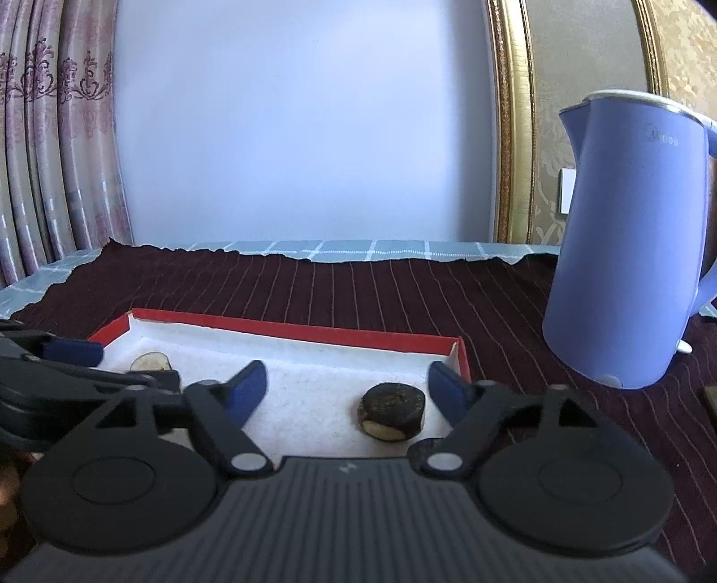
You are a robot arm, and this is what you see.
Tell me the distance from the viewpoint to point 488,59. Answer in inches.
Roughly 21.8 in.
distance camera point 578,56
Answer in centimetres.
Roughly 42.1 cm.
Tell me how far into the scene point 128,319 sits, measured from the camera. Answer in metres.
Roughly 0.291 m.
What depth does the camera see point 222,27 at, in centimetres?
Roughly 68.9 cm.
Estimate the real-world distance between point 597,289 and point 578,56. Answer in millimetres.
Roughly 569 mm.
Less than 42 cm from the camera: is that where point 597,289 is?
Yes.
